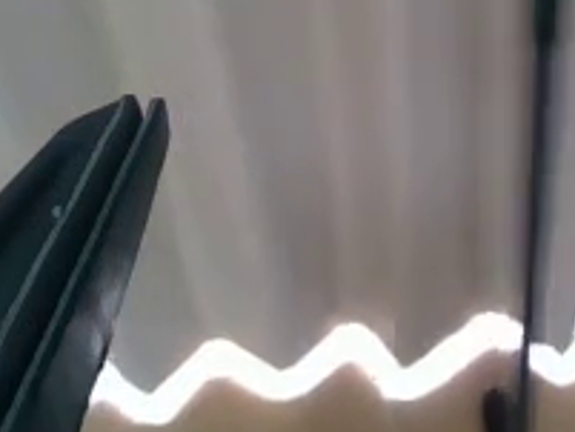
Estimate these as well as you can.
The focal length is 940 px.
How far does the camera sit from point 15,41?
841 mm
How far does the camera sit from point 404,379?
1195 mm
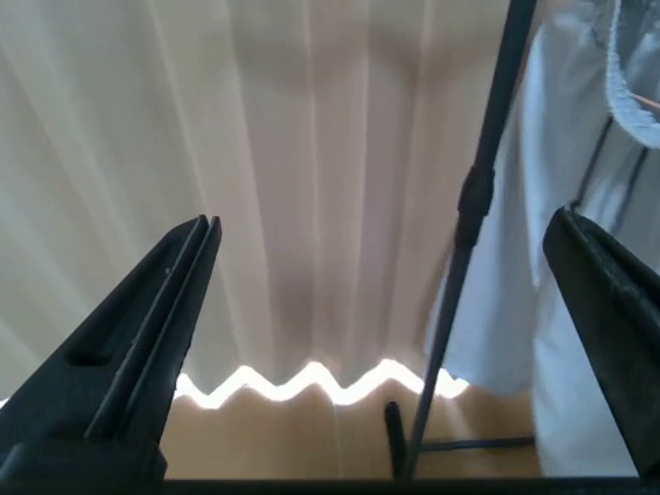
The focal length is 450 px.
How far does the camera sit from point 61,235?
726 mm
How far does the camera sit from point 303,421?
1062 mm
